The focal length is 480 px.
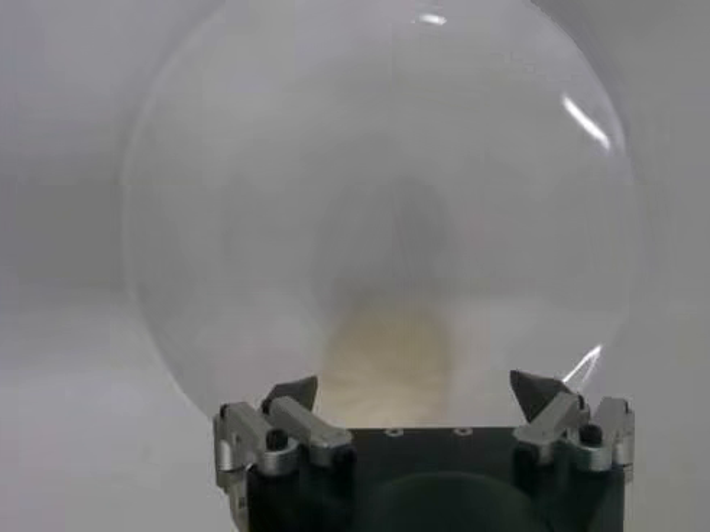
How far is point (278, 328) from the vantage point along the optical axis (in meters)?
0.306

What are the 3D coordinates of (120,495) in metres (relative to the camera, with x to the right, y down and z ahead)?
(-0.141, 0.138, 0.299)

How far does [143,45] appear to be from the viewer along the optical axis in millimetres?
288

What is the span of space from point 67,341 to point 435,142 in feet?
0.830

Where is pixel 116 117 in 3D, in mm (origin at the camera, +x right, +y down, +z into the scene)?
(-136, -85, 288)

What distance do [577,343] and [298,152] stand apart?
0.237m

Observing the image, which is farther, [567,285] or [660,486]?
[660,486]

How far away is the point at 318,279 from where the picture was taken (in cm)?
30.8

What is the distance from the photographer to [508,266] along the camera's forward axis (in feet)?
1.070

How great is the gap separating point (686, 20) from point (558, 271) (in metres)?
0.218

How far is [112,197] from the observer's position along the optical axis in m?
0.290

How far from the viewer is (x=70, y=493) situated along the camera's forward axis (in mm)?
295

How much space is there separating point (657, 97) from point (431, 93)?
183 millimetres

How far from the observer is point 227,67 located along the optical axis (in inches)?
10.99

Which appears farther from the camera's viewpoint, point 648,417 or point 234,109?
point 648,417

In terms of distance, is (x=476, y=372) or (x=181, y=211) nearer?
(x=181, y=211)

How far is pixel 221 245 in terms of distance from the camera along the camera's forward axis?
0.971 feet

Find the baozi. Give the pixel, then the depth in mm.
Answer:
(391,354), 318 mm
